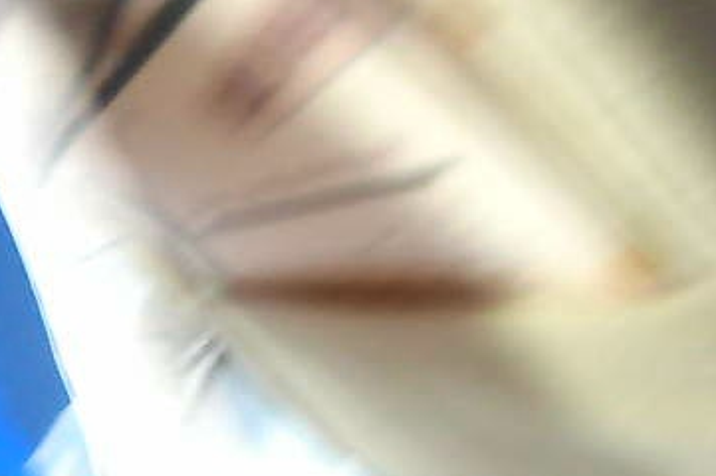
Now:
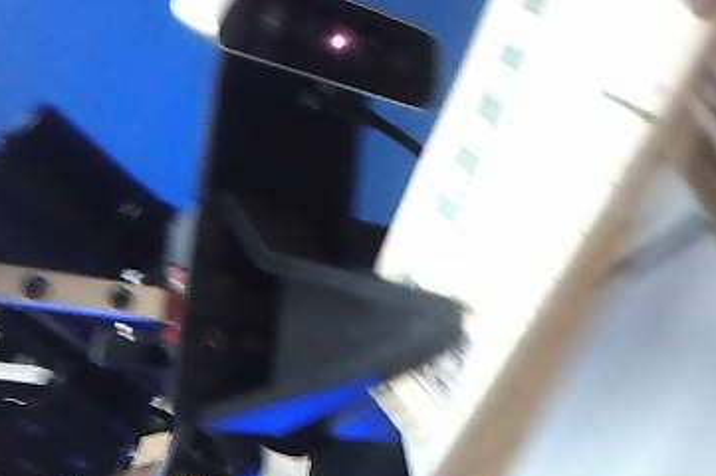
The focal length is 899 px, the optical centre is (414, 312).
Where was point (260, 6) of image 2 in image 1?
moved
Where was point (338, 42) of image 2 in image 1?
moved
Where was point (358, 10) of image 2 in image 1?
moved
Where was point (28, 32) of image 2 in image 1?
out of view
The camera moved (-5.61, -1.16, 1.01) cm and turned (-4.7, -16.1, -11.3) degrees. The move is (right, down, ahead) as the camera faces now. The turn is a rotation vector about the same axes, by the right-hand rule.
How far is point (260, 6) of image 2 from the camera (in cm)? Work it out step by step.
Match in image 1: it moved, so can't triangulate
Depth ≈ 24.4 cm
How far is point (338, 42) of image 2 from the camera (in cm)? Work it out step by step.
Match in image 1: it moved, so can't triangulate
Depth ≈ 25.5 cm
